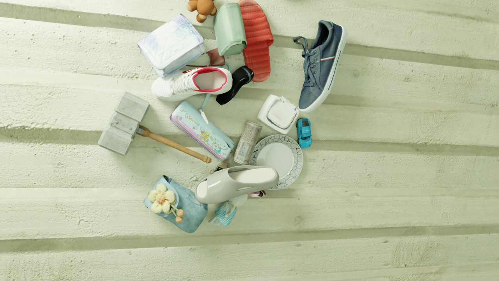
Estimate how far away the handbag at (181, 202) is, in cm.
108.5
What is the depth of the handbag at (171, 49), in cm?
100.7
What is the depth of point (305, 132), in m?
1.173
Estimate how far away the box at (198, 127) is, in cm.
109.3
